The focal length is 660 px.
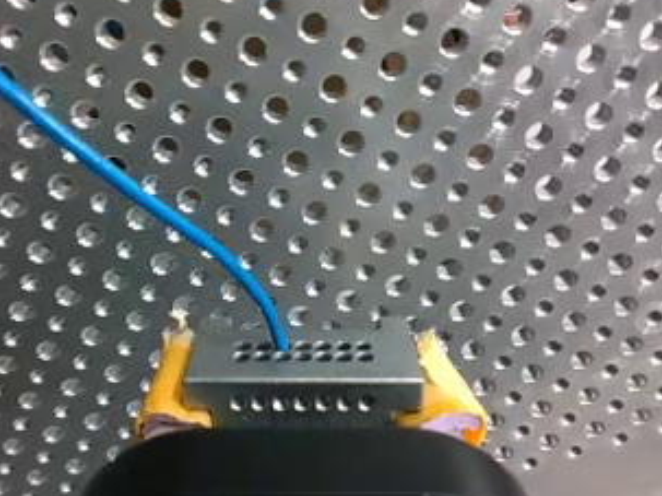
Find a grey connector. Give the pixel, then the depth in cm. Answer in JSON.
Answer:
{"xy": [304, 370], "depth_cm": 11.3}

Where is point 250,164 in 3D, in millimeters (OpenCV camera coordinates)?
(-28, -29, 228)

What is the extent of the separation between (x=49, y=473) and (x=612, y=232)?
257 millimetres

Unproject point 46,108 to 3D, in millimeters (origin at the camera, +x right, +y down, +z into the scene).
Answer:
(-94, -46, 215)

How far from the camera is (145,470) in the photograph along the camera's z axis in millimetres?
78

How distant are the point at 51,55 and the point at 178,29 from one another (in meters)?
0.044

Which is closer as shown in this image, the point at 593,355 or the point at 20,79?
the point at 20,79

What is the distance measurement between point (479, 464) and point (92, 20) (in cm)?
18.1

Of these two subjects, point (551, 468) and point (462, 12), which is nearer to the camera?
point (462, 12)

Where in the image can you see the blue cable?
[108,167]

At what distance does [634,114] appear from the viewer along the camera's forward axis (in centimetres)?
22.9

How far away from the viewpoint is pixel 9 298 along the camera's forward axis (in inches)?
9.70

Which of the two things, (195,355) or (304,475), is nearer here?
(304,475)

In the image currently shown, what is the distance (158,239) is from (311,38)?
0.090m

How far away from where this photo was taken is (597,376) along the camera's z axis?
0.920 feet

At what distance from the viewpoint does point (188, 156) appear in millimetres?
226

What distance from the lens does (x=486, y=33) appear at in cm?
21.4

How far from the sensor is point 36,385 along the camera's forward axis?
0.266 metres

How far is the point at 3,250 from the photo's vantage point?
23.7 cm
